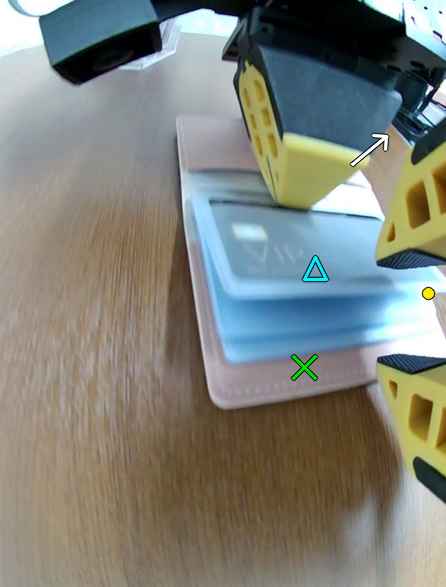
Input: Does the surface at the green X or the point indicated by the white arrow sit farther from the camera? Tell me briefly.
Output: The point indicated by the white arrow, by depth.
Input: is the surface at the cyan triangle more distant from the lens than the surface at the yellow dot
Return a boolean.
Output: false
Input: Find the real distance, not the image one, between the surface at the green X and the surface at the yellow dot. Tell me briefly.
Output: Approximately 79 mm.
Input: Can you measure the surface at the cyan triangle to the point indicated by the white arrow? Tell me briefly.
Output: 218 mm
